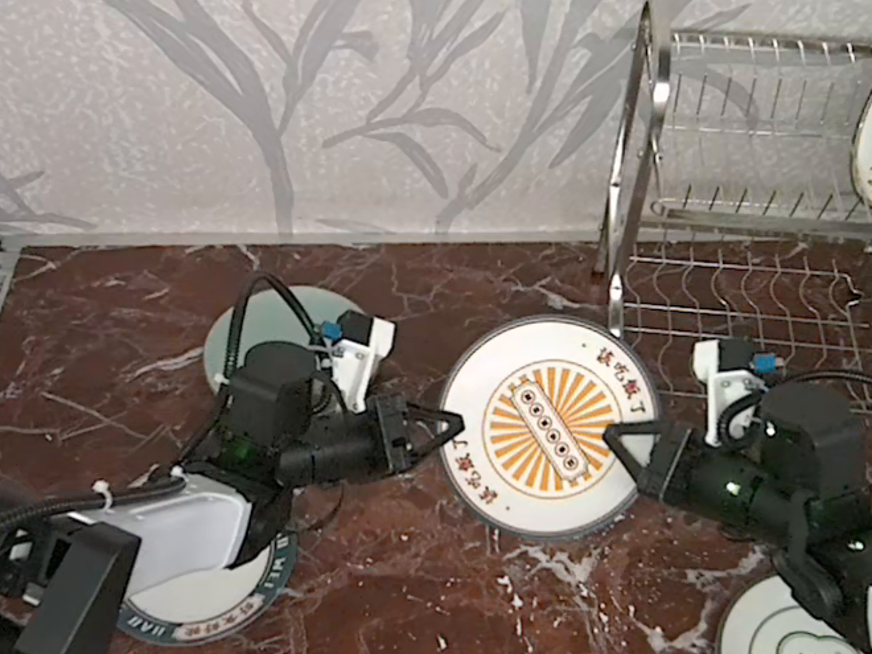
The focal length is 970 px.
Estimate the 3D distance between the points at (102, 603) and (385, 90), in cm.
75.9
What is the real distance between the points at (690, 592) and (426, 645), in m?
0.262
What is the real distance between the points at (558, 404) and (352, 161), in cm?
47.2
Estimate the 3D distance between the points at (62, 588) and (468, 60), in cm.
77.5
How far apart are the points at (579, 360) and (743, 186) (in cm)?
49.3
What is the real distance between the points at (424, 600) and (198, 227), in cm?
59.4
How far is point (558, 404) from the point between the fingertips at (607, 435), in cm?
5.0
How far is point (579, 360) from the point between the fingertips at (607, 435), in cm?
7.2
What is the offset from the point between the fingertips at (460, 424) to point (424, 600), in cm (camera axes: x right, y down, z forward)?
-3.1, 17.5, 5.4
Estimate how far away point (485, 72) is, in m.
1.102
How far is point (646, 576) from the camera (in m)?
0.955
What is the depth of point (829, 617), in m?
0.654
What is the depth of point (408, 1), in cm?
103.6
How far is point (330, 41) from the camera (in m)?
1.069
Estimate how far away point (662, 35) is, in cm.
83.0
